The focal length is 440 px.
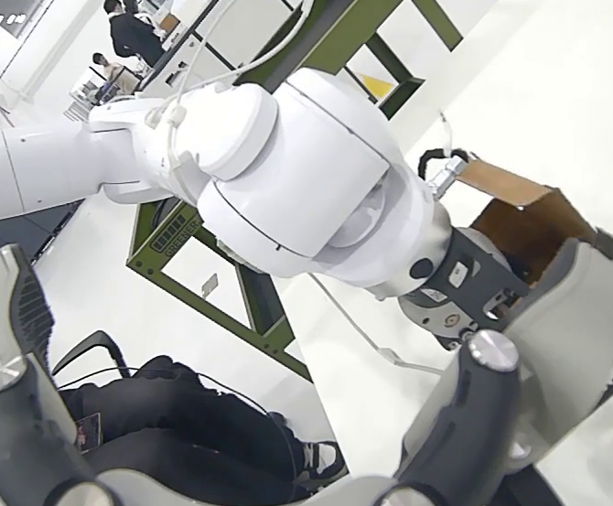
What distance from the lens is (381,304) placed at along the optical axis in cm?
54.9

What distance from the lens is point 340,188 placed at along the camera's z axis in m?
0.223

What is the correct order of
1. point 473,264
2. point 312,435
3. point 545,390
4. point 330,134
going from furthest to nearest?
point 312,435 > point 473,264 > point 330,134 > point 545,390

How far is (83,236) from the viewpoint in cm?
469.4

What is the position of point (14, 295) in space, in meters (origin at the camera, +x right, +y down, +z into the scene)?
(-0.066, 0.010, 0.091)

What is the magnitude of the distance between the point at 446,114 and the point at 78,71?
597.3 centimetres

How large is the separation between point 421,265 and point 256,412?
0.926m

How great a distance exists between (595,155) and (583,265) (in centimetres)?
42.5

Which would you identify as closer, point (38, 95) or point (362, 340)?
point (362, 340)

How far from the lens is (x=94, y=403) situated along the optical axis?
3.262 feet

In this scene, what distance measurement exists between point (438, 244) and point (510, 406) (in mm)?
191

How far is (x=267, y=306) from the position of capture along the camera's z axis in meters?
0.989

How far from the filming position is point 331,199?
8.87 inches

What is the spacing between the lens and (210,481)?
0.886 m

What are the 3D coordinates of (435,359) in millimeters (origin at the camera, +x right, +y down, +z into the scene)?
(122, 107, 458)

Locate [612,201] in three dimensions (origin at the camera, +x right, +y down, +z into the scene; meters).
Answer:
(0.269, -0.044, 0.406)

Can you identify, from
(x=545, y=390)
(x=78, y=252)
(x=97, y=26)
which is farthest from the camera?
(x=97, y=26)

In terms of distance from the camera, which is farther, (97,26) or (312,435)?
(97,26)

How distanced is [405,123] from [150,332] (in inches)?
88.73

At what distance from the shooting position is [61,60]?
17.009 feet

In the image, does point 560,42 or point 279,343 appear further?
point 279,343

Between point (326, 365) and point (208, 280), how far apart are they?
1.860 metres

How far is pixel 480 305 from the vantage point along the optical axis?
0.261 meters
